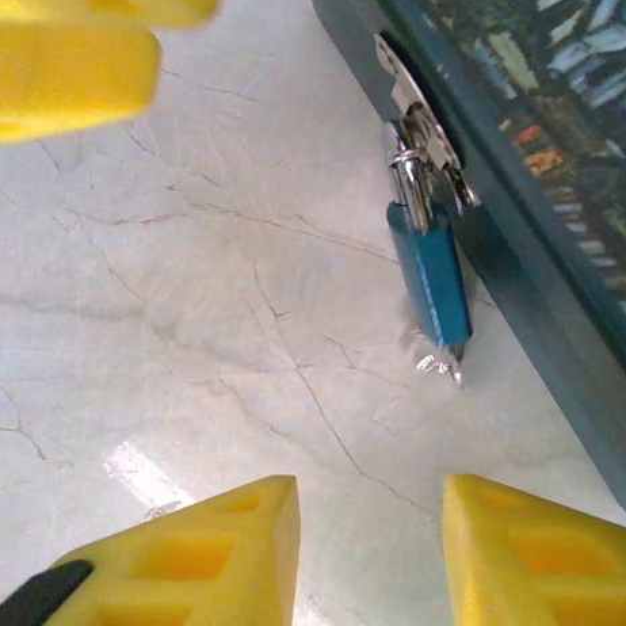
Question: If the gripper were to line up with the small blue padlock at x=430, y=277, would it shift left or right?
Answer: Right

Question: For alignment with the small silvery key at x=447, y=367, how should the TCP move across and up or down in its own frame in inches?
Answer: Right: 0.8 inches / up: 0.1 inches

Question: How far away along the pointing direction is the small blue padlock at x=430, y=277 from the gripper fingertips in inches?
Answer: About 1.1 inches

